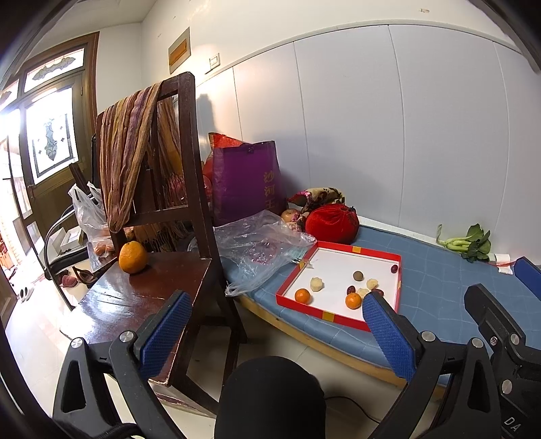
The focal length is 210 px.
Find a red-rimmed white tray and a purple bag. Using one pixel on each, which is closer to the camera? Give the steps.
Red-rimmed white tray: at (333, 262), depth ~ 55.0 cm
Purple bag: at (247, 180), depth ~ 62.3 cm
Compare the depths: 55.0 < 62.3
Closer: red-rimmed white tray
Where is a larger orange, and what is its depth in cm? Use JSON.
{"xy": [132, 258], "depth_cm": 43.2}
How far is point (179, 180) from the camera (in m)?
0.533
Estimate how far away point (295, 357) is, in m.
0.640
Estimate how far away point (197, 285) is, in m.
0.409
